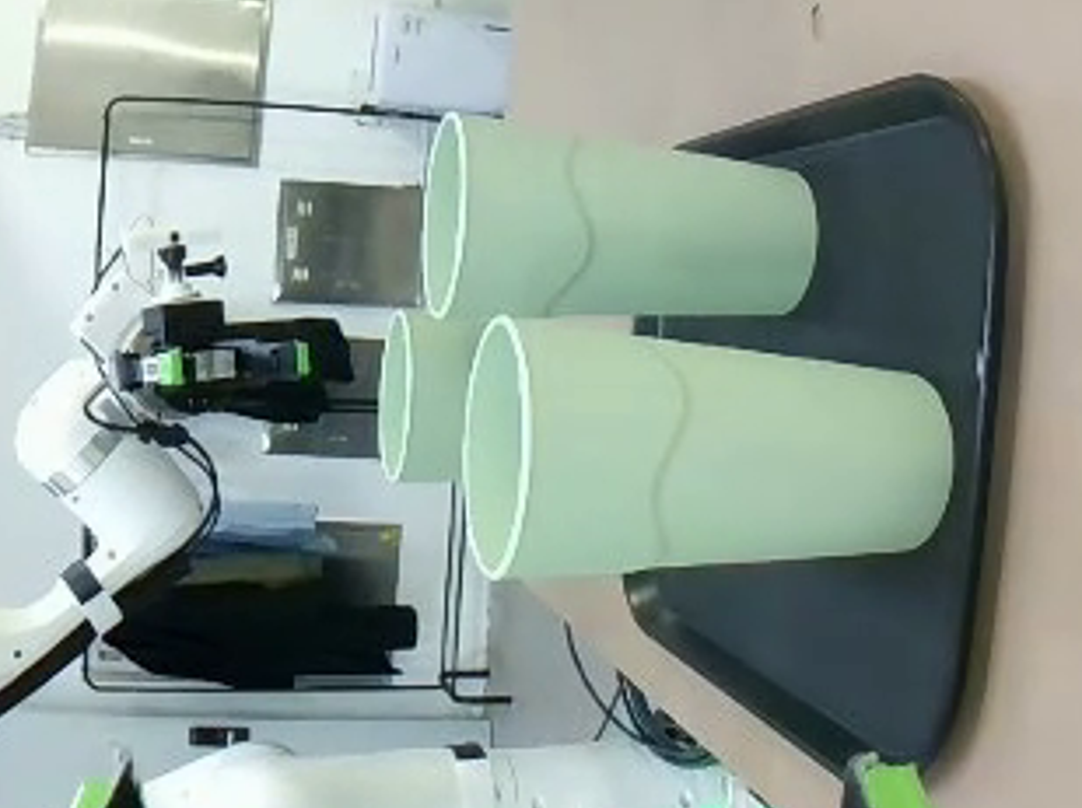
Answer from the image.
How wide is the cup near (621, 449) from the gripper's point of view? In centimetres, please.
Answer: That'd be about 7.0 centimetres.
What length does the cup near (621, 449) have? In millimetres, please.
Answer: around 171 millimetres
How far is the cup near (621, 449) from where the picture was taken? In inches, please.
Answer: Approximately 15.2 inches.
